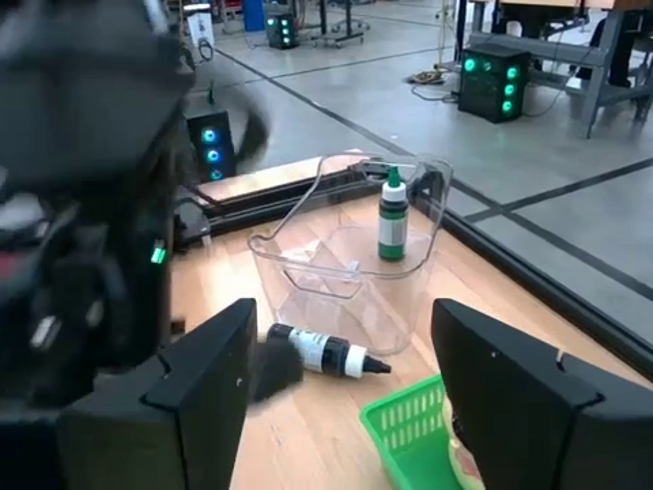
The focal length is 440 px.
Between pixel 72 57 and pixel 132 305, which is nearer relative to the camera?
pixel 72 57

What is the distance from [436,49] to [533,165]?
3088 mm

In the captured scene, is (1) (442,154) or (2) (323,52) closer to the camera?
(1) (442,154)

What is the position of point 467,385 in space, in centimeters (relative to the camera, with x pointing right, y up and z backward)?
(2.8, -2.8, -9.0)

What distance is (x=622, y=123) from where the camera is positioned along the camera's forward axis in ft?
10.533

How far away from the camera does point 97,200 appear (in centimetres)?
15.7

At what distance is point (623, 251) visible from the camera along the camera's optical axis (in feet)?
6.444

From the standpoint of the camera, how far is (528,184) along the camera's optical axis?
2.527m

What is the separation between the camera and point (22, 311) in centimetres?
13.9

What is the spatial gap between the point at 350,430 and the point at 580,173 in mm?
2728

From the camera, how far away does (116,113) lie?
13.3 cm

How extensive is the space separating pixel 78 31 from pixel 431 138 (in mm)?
3223

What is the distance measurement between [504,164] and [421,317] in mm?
2560

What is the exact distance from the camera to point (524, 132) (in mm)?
3169

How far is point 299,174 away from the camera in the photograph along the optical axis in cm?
78.6

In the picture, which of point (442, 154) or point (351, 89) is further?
point (351, 89)

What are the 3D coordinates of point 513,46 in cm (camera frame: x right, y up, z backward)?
(137.2, 145.5, -326.9)
